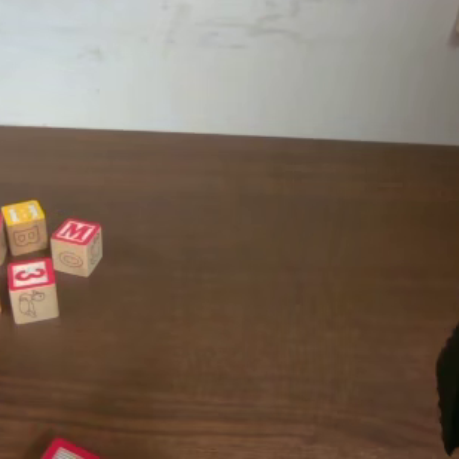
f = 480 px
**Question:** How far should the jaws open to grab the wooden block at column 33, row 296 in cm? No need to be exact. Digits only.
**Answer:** 3

